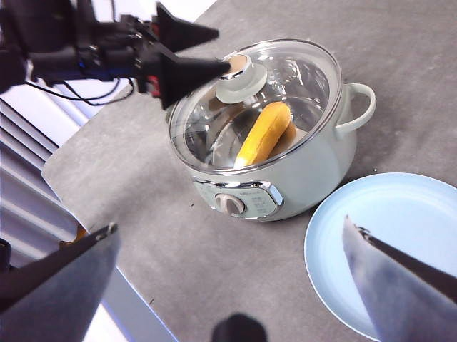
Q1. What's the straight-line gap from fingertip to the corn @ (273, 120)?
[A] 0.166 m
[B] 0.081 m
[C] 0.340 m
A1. C

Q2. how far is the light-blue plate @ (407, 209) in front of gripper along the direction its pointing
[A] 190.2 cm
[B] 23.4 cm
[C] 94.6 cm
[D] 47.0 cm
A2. B

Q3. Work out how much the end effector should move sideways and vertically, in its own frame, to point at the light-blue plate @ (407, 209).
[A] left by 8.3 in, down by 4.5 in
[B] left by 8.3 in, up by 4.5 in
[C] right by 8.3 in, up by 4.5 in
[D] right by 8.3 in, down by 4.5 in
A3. D

